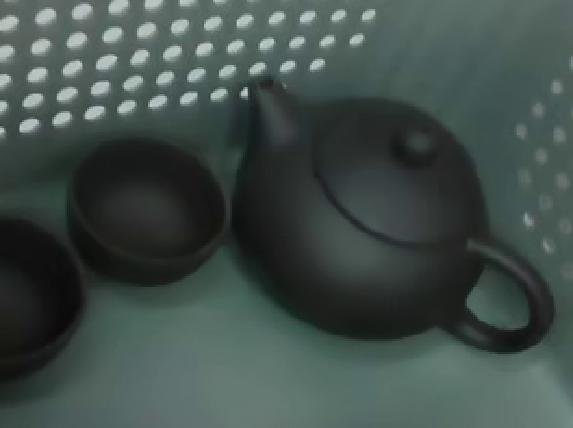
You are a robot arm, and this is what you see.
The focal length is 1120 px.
Say whether point (147, 143) is located less than 20 centimeters from the camera that shot this. Answer in JSON.
=> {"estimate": false}
How far into the scene is point (4, 139), counting from the camera (cm)? Roughly is fine. Answer in JSON.
=> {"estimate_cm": 31}
Checking: how far is point (188, 238) from my camera right now (cm)? Roughly is fine. Answer in JSON.
=> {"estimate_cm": 33}
Looking at this photo, what's the depth of point (234, 269) (cm)? Roughly is fine. Answer in JSON.
=> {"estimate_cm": 35}
Q: distance between point (360, 380) and point (562, 312) (cm)? Roughly is fine. Answer in JSON.
=> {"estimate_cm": 7}
